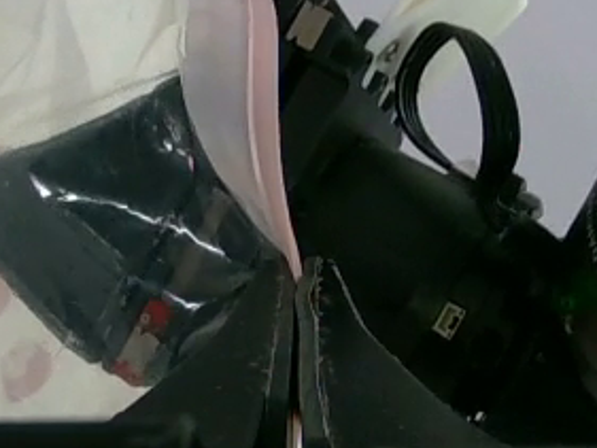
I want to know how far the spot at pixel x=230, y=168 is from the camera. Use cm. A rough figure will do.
16
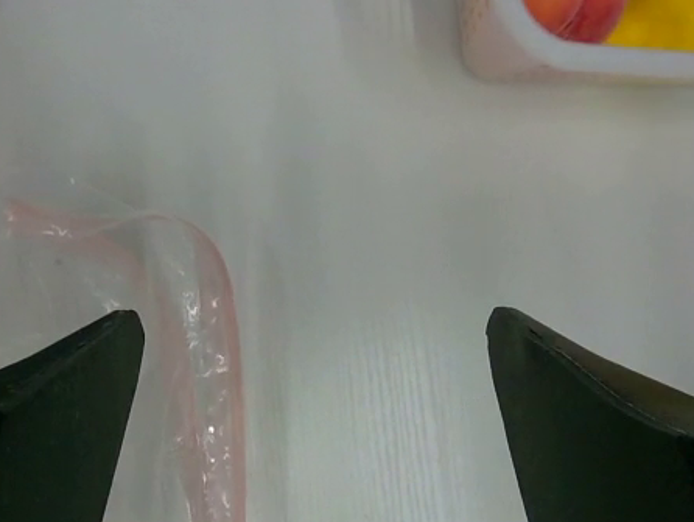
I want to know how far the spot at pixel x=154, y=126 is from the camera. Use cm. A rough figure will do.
32
